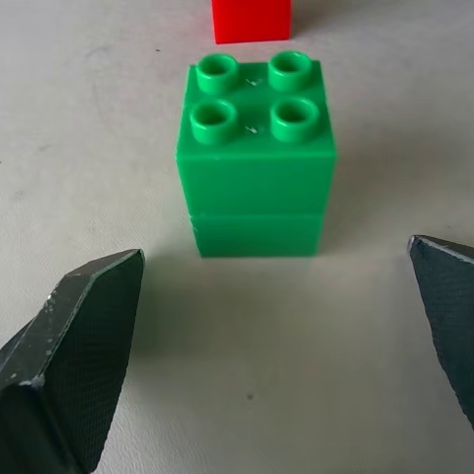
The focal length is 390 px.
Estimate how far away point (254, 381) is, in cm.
8.7
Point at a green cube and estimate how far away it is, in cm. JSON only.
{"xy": [255, 159], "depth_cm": 7.5}
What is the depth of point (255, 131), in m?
0.077
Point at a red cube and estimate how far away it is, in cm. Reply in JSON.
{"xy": [251, 19], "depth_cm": 14.6}
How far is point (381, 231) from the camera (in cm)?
10.5
